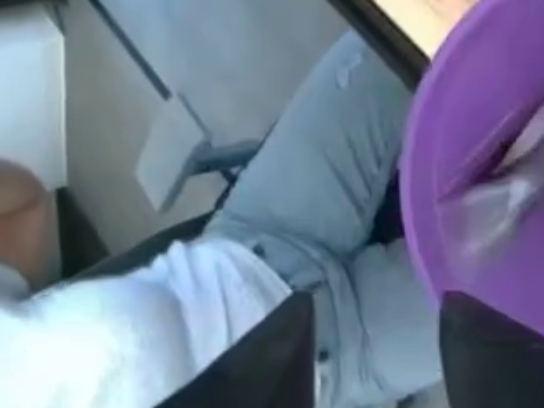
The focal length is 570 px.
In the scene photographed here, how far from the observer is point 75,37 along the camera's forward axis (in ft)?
9.59

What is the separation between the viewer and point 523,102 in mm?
184

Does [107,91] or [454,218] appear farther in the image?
[107,91]

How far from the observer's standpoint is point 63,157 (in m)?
3.63

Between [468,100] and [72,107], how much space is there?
134.78 inches

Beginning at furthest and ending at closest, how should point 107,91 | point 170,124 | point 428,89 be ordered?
point 107,91 → point 170,124 → point 428,89

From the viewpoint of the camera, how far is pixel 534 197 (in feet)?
0.63

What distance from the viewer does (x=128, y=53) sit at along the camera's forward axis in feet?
8.33

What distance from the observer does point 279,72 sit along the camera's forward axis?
175.9cm

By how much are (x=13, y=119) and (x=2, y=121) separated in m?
0.06

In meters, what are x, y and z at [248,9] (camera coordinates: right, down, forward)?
(-0.066, -0.597, 1.770)

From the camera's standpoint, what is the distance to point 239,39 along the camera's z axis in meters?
1.86

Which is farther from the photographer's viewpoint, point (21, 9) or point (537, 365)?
point (21, 9)

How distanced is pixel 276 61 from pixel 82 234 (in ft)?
9.23

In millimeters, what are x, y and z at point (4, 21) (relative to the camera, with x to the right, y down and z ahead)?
(-1282, -880, 2899)

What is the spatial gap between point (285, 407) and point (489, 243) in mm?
143

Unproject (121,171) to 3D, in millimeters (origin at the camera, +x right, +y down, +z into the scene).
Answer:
(-791, -170, 3125)

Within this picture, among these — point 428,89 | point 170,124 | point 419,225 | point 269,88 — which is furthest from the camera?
point 269,88

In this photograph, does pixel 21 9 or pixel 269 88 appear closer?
pixel 269 88

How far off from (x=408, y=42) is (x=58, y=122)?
3.38 m

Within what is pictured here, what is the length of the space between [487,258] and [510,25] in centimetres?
8.3

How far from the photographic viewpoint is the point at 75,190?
12.698 feet

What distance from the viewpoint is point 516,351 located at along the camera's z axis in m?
0.07
